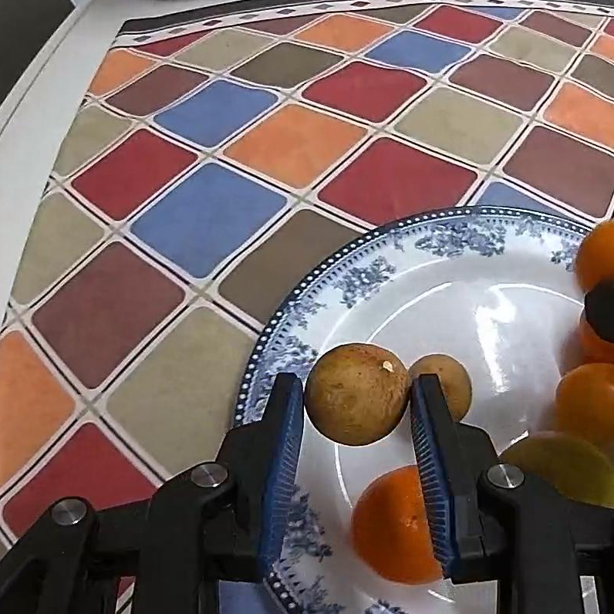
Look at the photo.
Operator: To hide the part of the blue-patterned white plate at pixel (475, 284), which half of the photo should you cover, the right or left?
Robot: right
Operator: Is a small leftward camera yaw a good way to centre the blue-patterned white plate at pixel (475, 284)?
Robot: no
